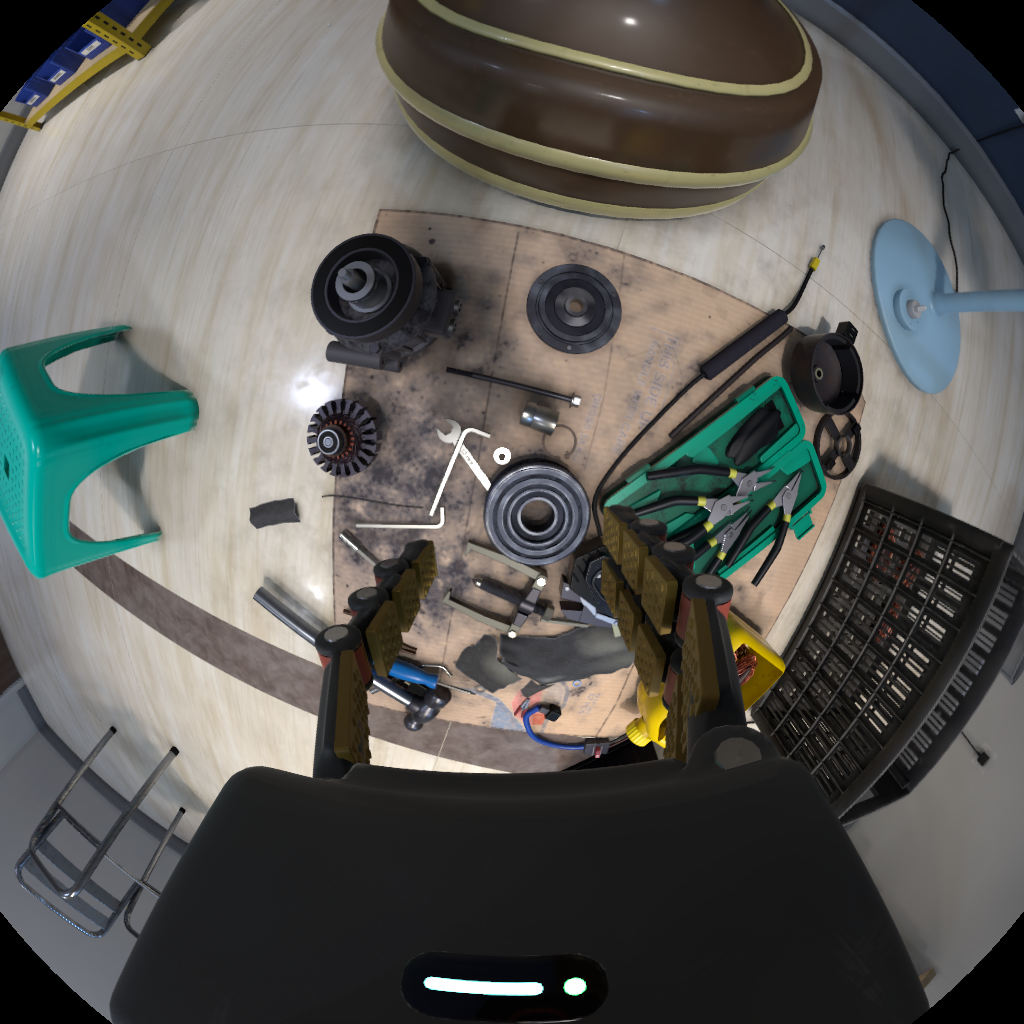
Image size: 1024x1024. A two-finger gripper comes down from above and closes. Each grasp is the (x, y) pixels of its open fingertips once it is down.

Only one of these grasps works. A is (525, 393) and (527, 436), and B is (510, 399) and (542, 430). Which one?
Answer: A

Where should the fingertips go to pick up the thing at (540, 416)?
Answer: [[530, 437], [546, 396]]

